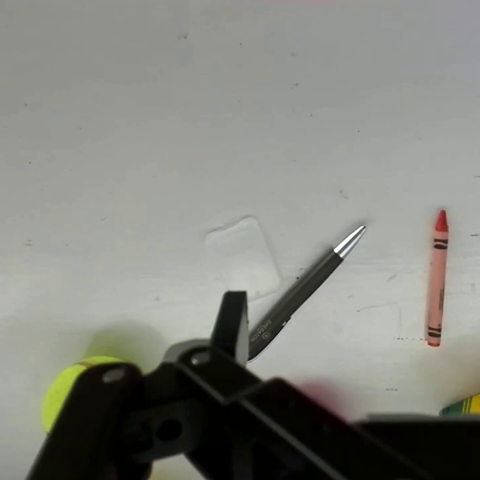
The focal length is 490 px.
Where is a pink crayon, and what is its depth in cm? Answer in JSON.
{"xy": [441, 229], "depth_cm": 31.5}
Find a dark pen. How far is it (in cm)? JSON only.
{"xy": [266, 331], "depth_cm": 32.2}
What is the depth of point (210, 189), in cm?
31.2
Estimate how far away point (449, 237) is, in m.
0.319
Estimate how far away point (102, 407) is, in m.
0.098
